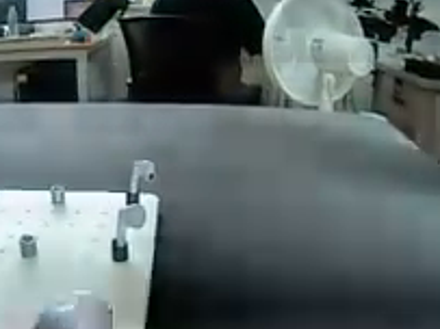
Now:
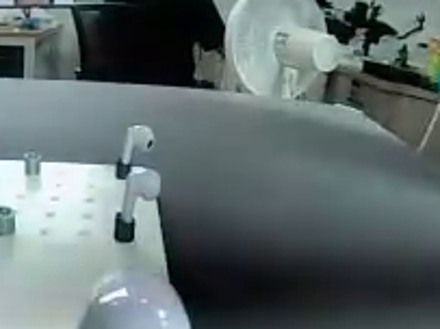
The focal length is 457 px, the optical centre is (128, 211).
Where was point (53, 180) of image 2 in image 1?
[74, 208]
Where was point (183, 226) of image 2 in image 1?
[175, 245]
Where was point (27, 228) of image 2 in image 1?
[47, 250]
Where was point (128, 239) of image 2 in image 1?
[123, 259]
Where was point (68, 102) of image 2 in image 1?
[97, 130]
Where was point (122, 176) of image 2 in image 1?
[130, 203]
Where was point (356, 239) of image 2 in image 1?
[331, 253]
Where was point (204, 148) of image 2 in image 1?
[215, 169]
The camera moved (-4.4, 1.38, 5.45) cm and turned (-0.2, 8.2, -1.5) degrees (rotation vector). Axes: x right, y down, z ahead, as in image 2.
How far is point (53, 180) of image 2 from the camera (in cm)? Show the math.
Same point in image 1: (74, 208)
Lens distortion: small
Corrected for the turn = (74, 208) rotated by (0.2, -8.2, 1.5) degrees = (6, 204)
Disparity in x = 6 - 53 = -47 px
Pixels from centre = 6 - 128 = -122 px
Depth = (focal length · move right - pixels from centre · move ahead) / disparity = (457 · (-4.4) - (-122) · 5.45) / (-47) = (-2010.8 - (-664.9)) / (-47) = -1345.9 / (-47) = 28.6 cm
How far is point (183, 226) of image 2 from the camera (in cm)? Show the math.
Same point in image 1: (175, 245)
Lens distortion: small
Corrected for the turn = (175, 245) rotated by (0.2, -8.2, 1.5) degrees = (109, 244)
Disparity in x = 109 - 183 = -74 px
Pixels from centre = 109 - 128 = -19 px
Depth = (focal length · move right - pixels from centre · move ahead) / disparity = (457 · (-4.4) - (-19) · 5.45) / (-74) = (-2010.8 - (-103.55)) / (-74) = -1907.25 / (-74) = 25.8 cm
